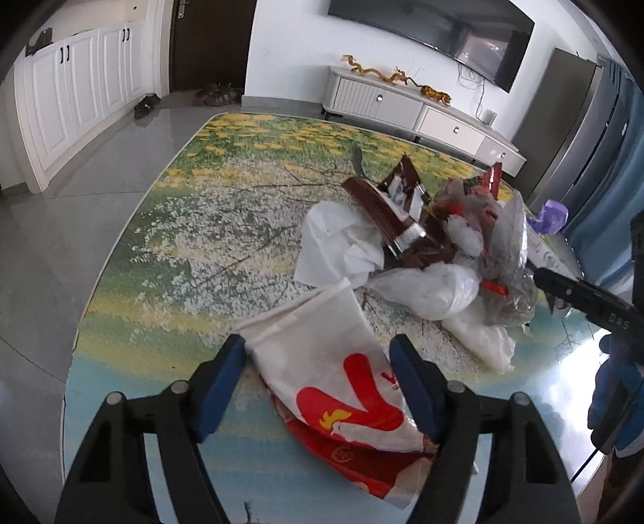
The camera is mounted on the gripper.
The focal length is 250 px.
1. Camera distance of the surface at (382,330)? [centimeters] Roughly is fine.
15 centimeters
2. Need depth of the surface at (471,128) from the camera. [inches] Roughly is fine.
53 inches
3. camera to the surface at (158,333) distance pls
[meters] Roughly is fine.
0.11 meters
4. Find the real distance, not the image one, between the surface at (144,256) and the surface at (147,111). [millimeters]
2133 millimeters
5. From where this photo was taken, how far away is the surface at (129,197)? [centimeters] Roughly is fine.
78 centimeters
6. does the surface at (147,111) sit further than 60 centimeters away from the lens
yes
